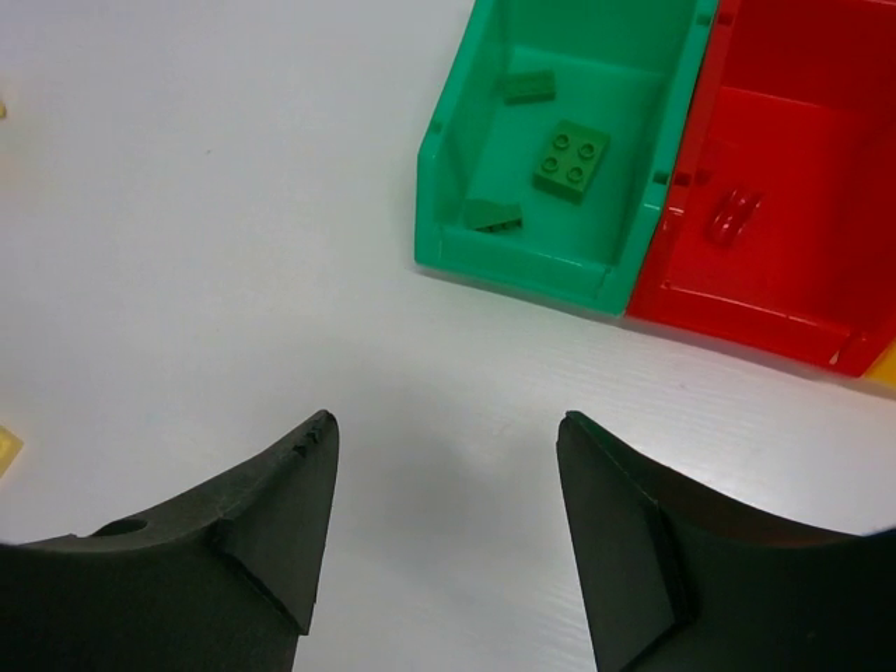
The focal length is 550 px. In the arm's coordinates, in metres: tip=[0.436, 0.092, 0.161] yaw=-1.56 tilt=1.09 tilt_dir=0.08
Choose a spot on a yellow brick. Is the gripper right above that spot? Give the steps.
Yellow brick: at (10, 444)
Spot straight below the gripper: (490, 452)
Error right in the picture ≈ -0.307 m
Error up in the picture ≈ 0.007 m
Picture right, in the arm's axes = (cos(yaw), sin(yaw)) = (cos(-1.56), sin(-1.56)) = (0.011, -1.000)
Picture up, in the arm's axes = (-sin(yaw), cos(yaw)) = (1.000, 0.011)
Move = error right * picture right + error up * picture up = -0.307 * (0.011, -1.000) + 0.007 * (1.000, 0.011) = (0.004, 0.307) m
New position = tip + move = (0.436, 0.092) + (0.004, 0.307) = (0.440, 0.399) m
Distance to move = sqrt(0.004^2 + 0.307^2) = 0.307 m
Lined up (within 0.02 m)? 0.307 >= 0.02, so no
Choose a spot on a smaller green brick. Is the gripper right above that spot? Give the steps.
Smaller green brick: at (577, 147)
Spot straight below the gripper: (490, 452)
Error right in the picture ≈ 0.057 m
Error up in the picture ≈ 0.174 m
Picture right, in the arm's axes = (cos(yaw), sin(yaw)) = (cos(-1.56), sin(-1.56)) = (0.011, -1.000)
Picture up, in the arm's axes = (-sin(yaw), cos(yaw)) = (1.000, 0.011)
Move = error right * picture right + error up * picture up = 0.057 * (0.011, -1.000) + 0.174 * (1.000, 0.011) = (0.175, -0.055) m
New position = tip + move = (0.436, 0.092) + (0.175, -0.055) = (0.611, 0.037) m
Distance to move = sqrt(0.175^2 + (-0.055)^2) = 0.183 m
Lined up (within 0.02 m)? 0.183 >= 0.02, so no
